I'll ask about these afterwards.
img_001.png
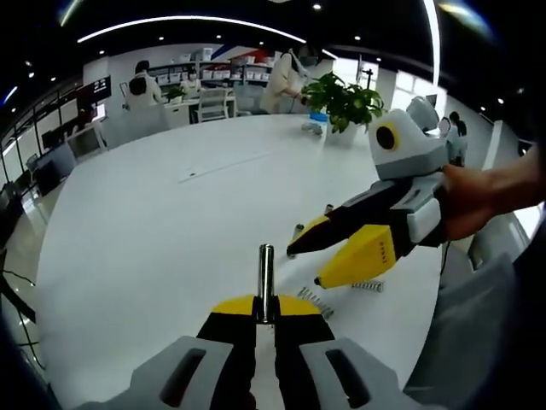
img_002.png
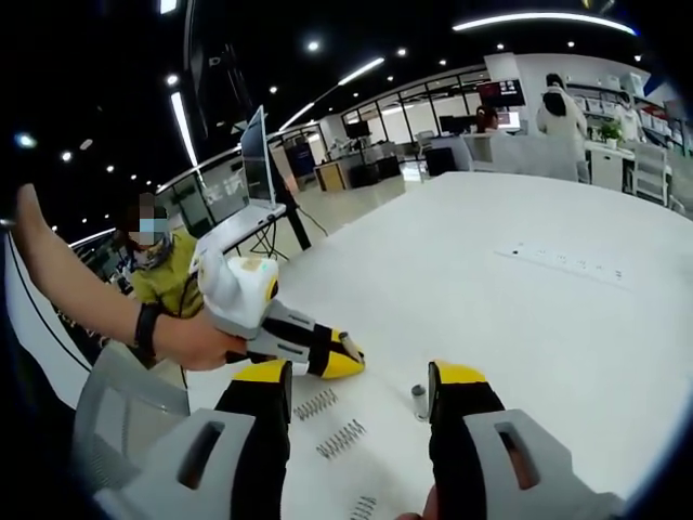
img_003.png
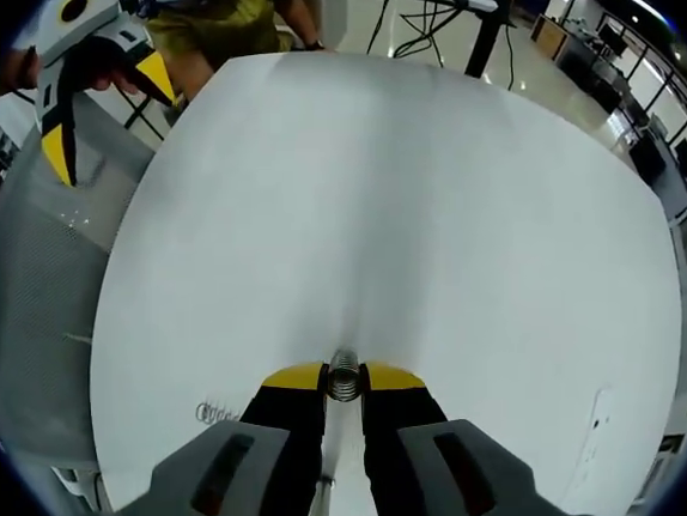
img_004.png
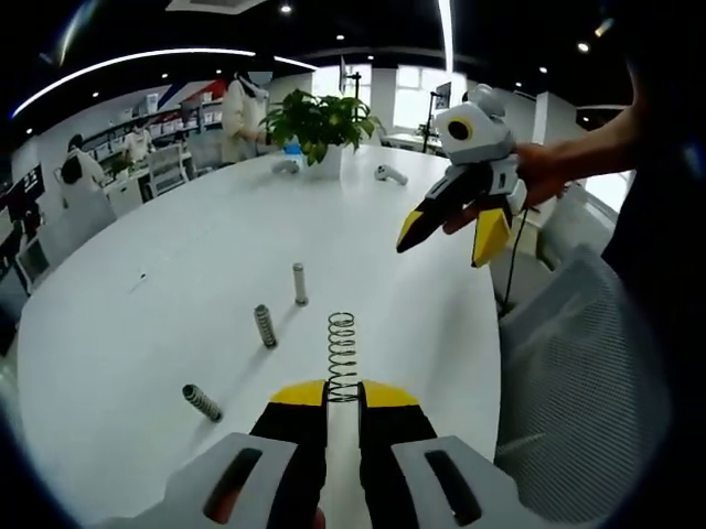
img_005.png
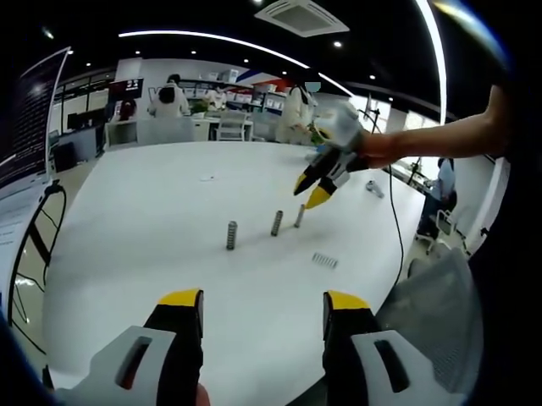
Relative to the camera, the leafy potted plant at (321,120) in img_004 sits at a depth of 0.614 m.
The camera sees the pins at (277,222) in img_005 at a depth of 0.363 m.
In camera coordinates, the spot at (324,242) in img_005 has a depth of 0.393 m.
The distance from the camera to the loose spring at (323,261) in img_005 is 0.337 m.
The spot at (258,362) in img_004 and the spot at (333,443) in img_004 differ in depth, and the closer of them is the spot at (333,443) in img_004.
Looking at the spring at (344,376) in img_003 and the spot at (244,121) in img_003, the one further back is the spot at (244,121) in img_003.
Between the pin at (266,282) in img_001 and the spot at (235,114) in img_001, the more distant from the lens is the spot at (235,114) in img_001.
